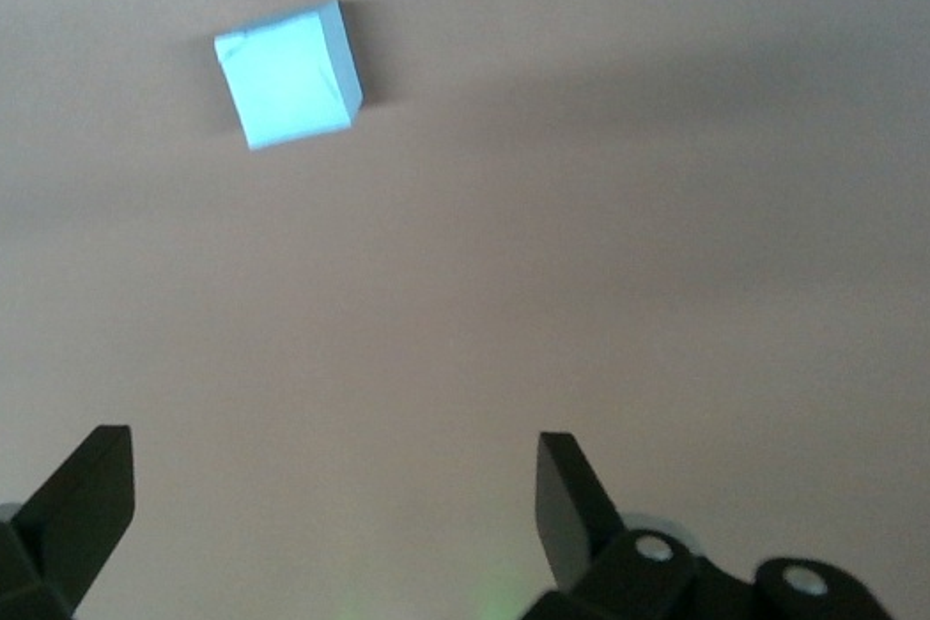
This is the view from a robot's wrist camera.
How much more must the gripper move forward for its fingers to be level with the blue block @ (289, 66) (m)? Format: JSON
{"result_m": 0.207}
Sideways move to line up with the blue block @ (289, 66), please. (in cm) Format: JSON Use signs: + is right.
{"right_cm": -3.7}
